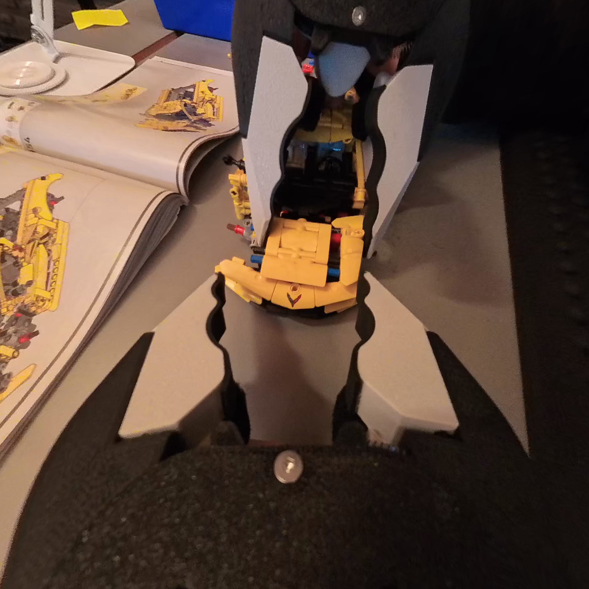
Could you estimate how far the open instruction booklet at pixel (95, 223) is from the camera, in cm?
18.3 cm

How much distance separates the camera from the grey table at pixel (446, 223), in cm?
23.2 cm

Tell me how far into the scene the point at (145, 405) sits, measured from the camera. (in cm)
6.5 cm

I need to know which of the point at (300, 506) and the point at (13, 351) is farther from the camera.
the point at (13, 351)

